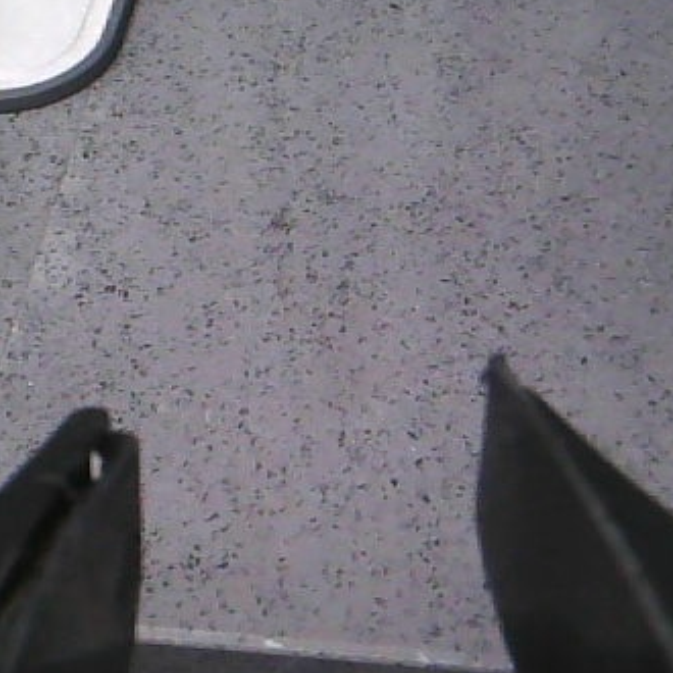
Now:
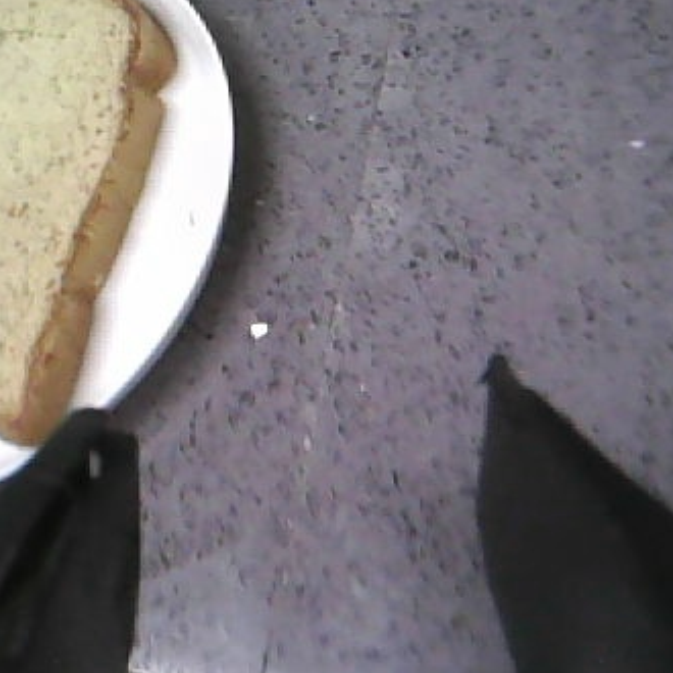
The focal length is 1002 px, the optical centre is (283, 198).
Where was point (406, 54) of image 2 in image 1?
[85, 156]
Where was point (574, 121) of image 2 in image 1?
[206, 199]
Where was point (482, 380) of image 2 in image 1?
[126, 372]
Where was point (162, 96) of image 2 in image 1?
out of view
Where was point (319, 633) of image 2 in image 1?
out of view
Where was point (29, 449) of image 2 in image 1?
out of view
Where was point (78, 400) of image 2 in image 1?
out of view
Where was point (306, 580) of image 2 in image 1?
out of view
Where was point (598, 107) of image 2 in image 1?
[224, 190]
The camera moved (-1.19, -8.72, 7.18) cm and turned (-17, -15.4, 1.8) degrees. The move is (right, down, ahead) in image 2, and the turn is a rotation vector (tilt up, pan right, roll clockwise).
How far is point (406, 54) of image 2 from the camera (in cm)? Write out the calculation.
Match in image 1: (85, 156)
Lens distortion: small
With the camera's turn undone = (85, 156) rotated by (17, 15.4, -1.8) degrees = (349, -151)
Disparity in y = -151 − 54 = -205 px
Pixels from centre = -151 − 198 = -349 px
Depth = (focal length × move down − pixels from centre × move ahead) / disparity = (1002 × (-8.72) − (-349) × 7.18) / (-205) = (-8737.44 − (-2505.82)) / (-205) = -6231.62 / (-205) = 30.4 cm
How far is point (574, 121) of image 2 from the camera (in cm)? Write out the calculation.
Match in image 1: (206, 199)
Lens distortion: small
With the camera's turn undone = (206, 199) rotated by (17, 15.4, -1.8) degrees = (478, -113)
Disparity in y = -113 − 121 = -234 px
Pixels from centre = -113 − 198 = -311 px
Depth = (focal length × move down − pixels from centre × move ahead) / disparity = (1002 × (-8.72) − (-311) × 7.18) / (-234) = (-8737.44 − (-2232.98)) / (-234) = -6504.46 / (-234) = 27.8 cm
